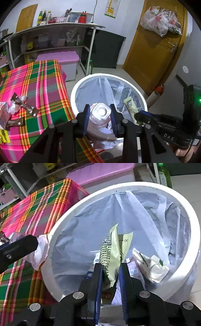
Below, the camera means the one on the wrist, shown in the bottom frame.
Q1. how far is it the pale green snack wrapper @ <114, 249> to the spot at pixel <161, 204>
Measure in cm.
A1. 15.1

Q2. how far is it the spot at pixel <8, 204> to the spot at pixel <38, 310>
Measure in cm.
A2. 127.2

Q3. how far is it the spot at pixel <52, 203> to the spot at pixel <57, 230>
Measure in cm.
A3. 13.1

